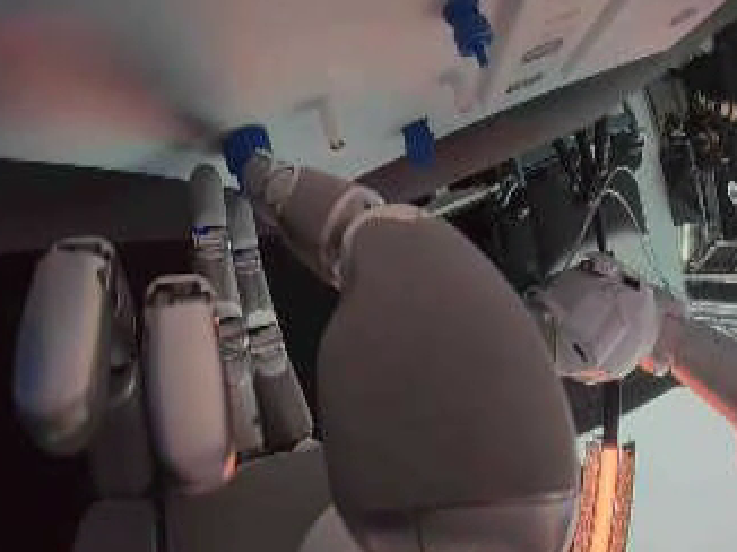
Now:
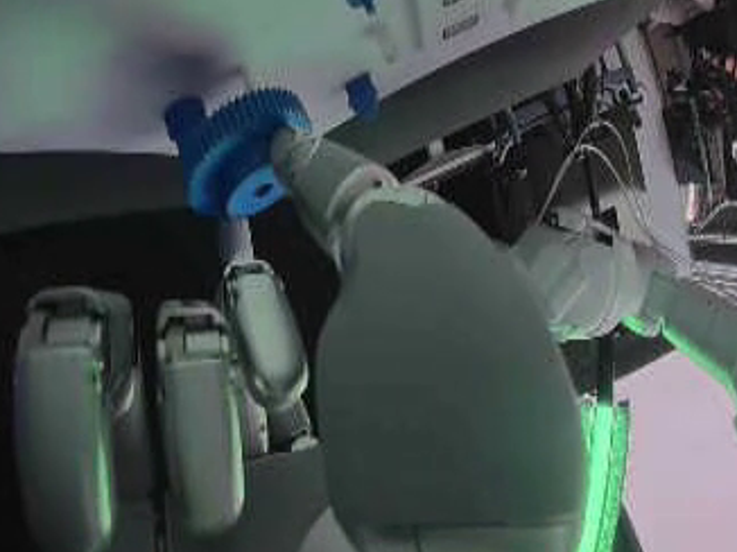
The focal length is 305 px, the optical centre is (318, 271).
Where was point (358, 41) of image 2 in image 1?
[436, 87]
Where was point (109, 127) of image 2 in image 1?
[160, 149]
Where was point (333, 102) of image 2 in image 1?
[389, 144]
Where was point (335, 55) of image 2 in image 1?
[411, 99]
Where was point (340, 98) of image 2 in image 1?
[396, 140]
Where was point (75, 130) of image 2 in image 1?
[120, 147]
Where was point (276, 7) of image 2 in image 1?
[380, 42]
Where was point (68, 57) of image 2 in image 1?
[133, 54]
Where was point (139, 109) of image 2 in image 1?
[198, 133]
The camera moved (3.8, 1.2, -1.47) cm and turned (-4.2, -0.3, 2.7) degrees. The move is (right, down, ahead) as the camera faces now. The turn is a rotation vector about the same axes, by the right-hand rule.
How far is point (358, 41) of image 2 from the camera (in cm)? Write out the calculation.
Match in image 1: (436, 87)
Lens distortion: too large to triangulate
Depth ≈ 15.8 cm
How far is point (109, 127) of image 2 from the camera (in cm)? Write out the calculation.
Match in image 1: (160, 149)
Lens distortion: too large to triangulate
Depth ≈ 13.1 cm
